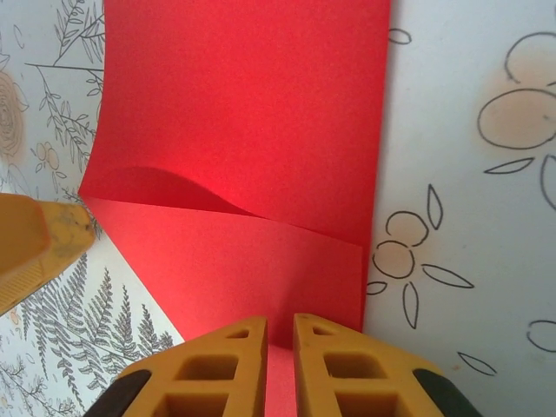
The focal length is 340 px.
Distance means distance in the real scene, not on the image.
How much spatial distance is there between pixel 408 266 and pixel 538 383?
3.3 cm

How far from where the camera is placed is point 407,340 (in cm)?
8.0

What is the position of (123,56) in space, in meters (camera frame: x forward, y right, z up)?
(0.113, -0.052, 0.050)

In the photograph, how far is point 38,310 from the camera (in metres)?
0.191

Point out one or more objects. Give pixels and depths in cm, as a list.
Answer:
- paper (243,131): 9.3 cm

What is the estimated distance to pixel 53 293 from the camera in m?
0.177

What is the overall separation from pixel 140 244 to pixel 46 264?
3.2cm

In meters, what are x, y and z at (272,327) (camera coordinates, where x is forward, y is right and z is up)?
(0.098, -0.002, -0.034)

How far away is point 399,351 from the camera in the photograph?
7.1 cm

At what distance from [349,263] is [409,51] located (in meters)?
0.048

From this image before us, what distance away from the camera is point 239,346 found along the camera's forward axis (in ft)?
0.241

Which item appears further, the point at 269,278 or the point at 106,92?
the point at 106,92

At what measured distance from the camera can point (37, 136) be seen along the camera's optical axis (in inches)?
6.16

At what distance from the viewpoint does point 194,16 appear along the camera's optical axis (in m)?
0.095

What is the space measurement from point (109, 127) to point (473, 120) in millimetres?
116

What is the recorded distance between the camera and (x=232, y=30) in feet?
0.293

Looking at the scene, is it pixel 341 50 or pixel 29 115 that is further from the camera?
pixel 29 115

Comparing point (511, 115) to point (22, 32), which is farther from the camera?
point (22, 32)
